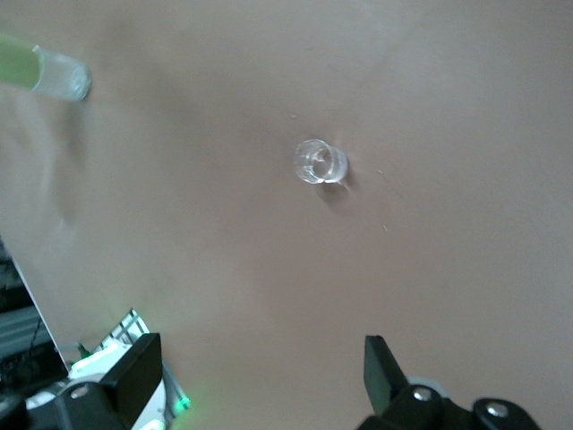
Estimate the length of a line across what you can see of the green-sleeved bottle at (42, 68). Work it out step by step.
Real size ≈ 7.4 cm
Opposite edges: (36, 91), (48, 50)
Apparent size = √((48 - 36)² + (91 - 50)²) = 43 px
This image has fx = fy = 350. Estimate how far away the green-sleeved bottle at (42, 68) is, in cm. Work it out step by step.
Depth = focal length · real size / apparent size = 350 · 7.4 / 43 = 60.2 cm
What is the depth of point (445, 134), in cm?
37.7
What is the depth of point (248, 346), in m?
0.514
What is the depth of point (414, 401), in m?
0.101
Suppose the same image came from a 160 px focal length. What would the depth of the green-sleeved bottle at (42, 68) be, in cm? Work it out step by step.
Depth = focal length · real size / apparent size = 160 · 7.4 / 43 = 27.5 cm
